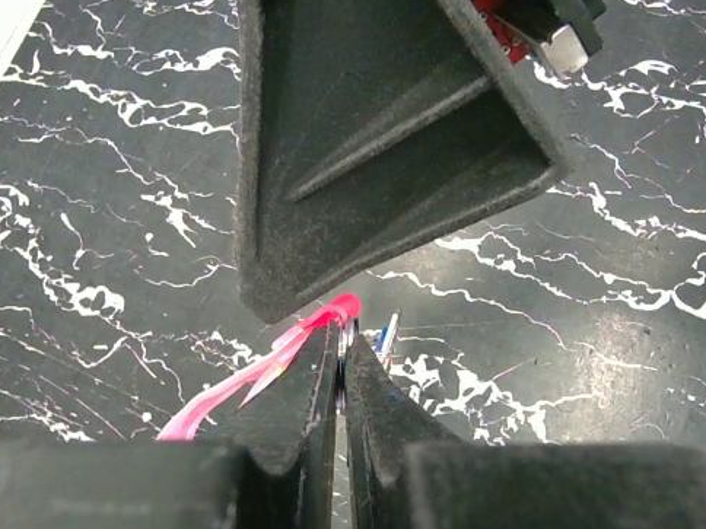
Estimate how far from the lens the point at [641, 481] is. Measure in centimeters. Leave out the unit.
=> 3
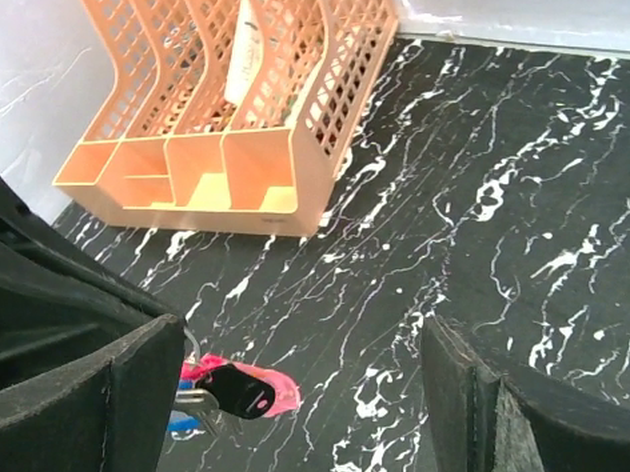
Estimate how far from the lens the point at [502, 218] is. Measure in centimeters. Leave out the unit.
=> 44
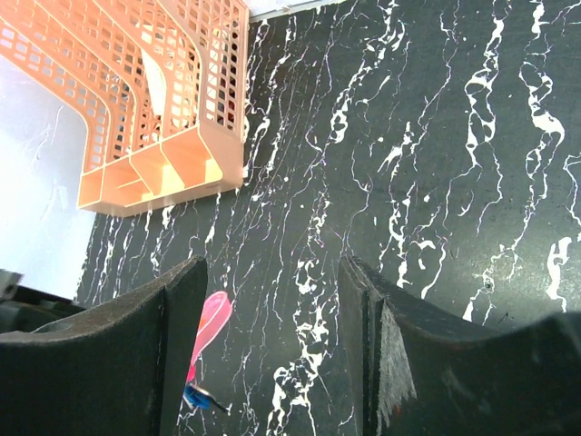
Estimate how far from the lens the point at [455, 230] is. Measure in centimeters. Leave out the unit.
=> 35
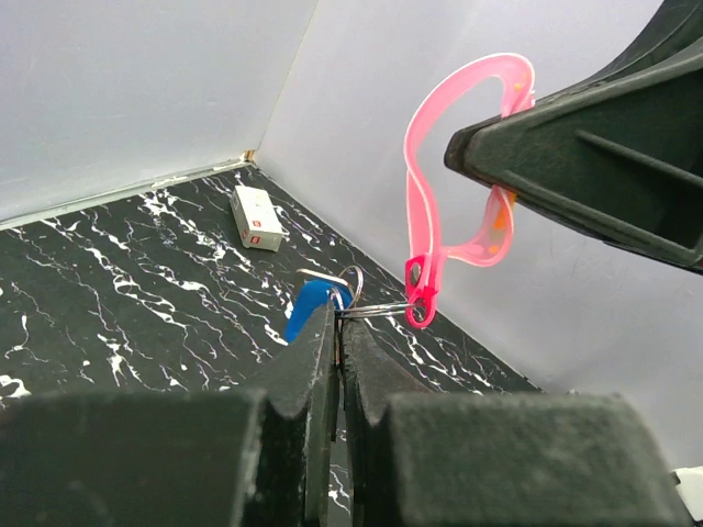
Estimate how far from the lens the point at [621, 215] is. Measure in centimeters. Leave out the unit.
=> 14
